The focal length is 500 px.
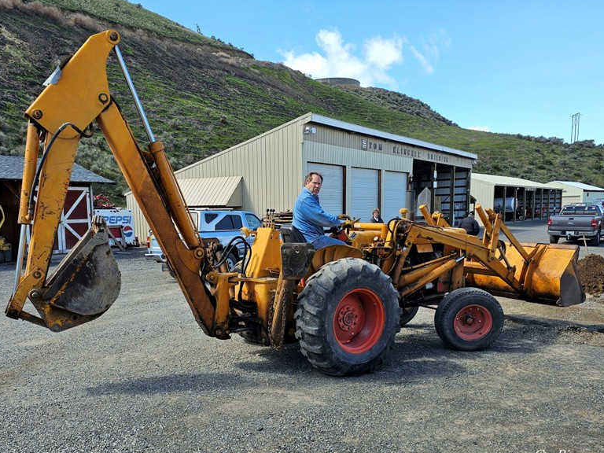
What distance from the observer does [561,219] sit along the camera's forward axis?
21340mm

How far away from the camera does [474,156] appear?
3185 cm

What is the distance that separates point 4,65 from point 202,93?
1929 cm

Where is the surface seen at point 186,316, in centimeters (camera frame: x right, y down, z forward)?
(-190, 148, 823)

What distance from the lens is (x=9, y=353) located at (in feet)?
20.0

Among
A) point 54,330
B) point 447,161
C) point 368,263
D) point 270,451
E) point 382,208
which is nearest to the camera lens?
point 270,451

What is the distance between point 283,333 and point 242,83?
60425mm

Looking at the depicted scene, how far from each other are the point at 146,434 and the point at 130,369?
179 cm

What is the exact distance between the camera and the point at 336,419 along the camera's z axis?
404 centimetres

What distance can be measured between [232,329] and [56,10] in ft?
185

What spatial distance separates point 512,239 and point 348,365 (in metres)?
3.52

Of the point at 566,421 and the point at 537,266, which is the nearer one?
the point at 566,421

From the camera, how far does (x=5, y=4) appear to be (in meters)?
45.9

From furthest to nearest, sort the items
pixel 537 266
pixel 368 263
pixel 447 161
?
1. pixel 447 161
2. pixel 537 266
3. pixel 368 263

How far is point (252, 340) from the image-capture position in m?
5.59

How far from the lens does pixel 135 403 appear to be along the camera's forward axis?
4.39 metres

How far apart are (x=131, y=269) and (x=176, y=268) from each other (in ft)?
32.5

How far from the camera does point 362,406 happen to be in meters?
4.30

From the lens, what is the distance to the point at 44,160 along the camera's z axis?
4377 millimetres

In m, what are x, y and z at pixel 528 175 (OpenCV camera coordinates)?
(28.33, -6.33, 62.80)

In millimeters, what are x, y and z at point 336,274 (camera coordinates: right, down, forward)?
(355, 491, 5082)

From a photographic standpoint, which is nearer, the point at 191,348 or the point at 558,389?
the point at 558,389

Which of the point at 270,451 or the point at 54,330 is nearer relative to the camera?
the point at 270,451
